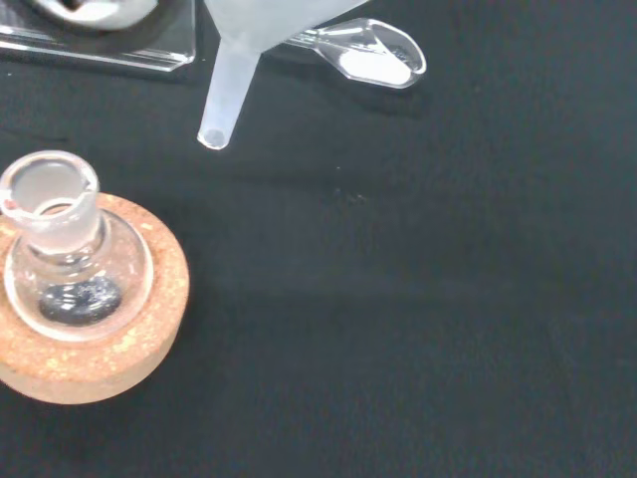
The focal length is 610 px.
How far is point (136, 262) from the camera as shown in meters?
0.223

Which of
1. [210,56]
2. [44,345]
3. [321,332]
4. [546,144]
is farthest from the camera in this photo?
[546,144]

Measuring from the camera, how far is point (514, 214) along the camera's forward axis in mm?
361

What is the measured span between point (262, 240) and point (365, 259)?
5.4cm

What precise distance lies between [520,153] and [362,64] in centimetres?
11.5

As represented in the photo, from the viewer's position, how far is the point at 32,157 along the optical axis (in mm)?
176

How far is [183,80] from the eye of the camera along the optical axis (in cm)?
32.9

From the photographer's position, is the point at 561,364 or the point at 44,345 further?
the point at 561,364

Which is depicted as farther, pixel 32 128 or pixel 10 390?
pixel 32 128

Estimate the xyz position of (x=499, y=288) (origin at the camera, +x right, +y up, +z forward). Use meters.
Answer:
(0.096, -0.026, 0.329)

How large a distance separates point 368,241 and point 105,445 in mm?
156

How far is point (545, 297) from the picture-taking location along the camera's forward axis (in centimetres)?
33.7

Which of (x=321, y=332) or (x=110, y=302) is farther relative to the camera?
(x=321, y=332)

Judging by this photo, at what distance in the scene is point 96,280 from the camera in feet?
0.695

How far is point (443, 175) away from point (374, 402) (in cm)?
14.7

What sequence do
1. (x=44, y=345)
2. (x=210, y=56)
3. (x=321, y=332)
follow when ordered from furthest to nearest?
1. (x=210, y=56)
2. (x=321, y=332)
3. (x=44, y=345)

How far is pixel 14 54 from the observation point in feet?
0.989

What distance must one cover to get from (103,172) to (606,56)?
1.290ft

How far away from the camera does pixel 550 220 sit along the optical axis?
0.368 meters

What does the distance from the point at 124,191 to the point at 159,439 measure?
0.114 metres

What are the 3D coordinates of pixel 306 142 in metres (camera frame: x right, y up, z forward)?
(-0.008, 0.054, 0.335)

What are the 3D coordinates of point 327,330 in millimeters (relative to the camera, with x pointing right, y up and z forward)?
(3, -42, 284)

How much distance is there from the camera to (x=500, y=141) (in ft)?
1.274
